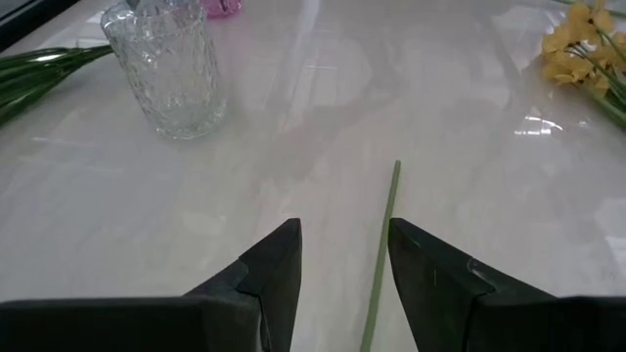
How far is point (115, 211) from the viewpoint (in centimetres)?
20.4

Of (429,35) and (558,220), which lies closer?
(558,220)

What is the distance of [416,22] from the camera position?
0.385 m

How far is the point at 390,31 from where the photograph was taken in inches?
14.51

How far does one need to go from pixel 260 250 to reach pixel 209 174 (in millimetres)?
160

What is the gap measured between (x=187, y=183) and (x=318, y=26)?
25.4cm

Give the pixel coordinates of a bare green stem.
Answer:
(384,236)

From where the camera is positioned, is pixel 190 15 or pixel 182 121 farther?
pixel 182 121

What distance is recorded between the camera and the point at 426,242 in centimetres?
8.5

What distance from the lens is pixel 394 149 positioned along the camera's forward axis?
9.76 inches

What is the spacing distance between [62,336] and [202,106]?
21.5 centimetres

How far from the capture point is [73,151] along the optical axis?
236 mm

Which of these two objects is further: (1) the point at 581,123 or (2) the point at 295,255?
(1) the point at 581,123

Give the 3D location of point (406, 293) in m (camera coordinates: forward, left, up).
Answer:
(0.090, -0.026, -0.033)

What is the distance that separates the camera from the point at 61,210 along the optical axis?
0.666 feet

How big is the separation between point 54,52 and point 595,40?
0.488m

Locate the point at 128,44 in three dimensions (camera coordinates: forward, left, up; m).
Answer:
(0.188, 0.112, 0.081)

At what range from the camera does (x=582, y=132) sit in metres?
0.269
